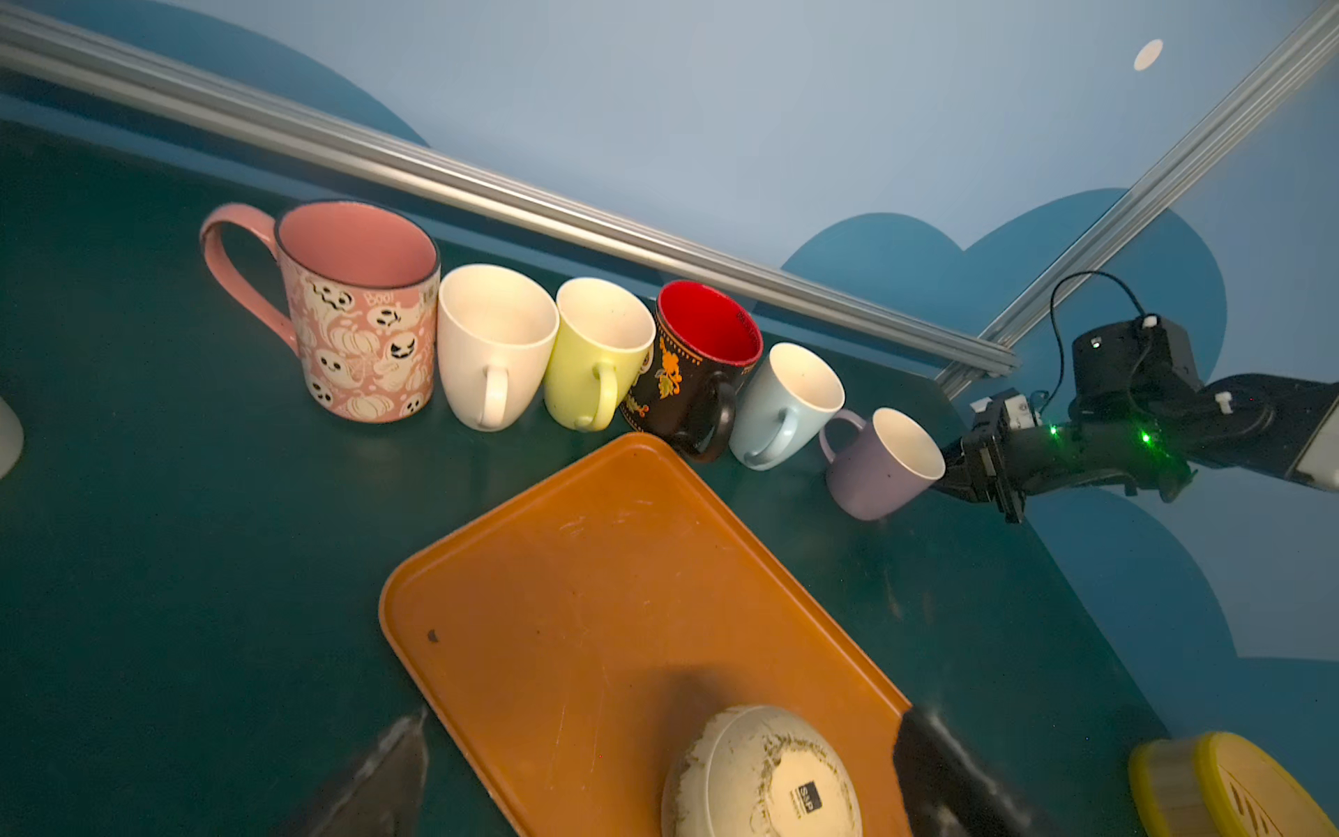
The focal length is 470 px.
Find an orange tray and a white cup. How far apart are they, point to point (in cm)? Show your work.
Orange tray: pixel (607, 614), depth ≈ 33.5 cm
White cup: pixel (495, 309), depth ≈ 34.5 cm
Gap in the image plane ≈ 22.3 cm
Depth gap = 34.5 - 33.5 = 1.0 cm
Distance = √(gap in the image plane² + depth gap²) = √(22.3² + 1.0²) = 22.3 cm
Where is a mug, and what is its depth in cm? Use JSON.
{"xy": [356, 257], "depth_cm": 30.5}
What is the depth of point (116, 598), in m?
0.240
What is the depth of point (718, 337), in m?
0.453
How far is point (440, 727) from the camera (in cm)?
26.2
